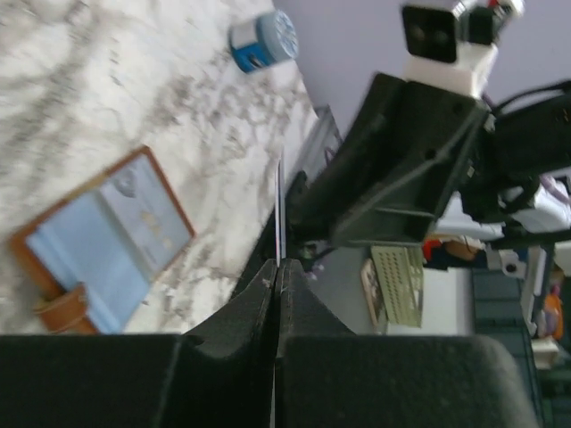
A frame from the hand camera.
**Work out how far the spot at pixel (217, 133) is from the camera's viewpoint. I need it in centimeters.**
Roughly 46.4 centimeters.

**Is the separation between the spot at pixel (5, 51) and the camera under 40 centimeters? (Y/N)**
Y.

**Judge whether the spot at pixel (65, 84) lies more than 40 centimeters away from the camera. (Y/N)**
N.

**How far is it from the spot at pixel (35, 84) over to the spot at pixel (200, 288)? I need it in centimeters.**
It comes to 23.0 centimeters.

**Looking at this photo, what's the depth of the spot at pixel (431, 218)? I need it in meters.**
It's roughly 0.255 meters from the lens.

